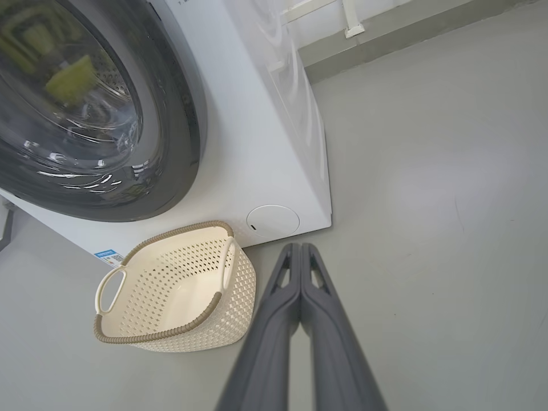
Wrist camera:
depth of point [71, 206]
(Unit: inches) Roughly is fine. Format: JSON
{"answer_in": 20}
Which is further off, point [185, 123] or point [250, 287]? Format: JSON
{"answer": "point [250, 287]"}
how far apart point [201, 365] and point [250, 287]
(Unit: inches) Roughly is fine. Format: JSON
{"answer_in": 6}
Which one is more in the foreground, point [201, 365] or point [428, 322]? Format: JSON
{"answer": "point [428, 322]"}
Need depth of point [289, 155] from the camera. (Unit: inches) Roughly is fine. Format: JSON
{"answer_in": 17}
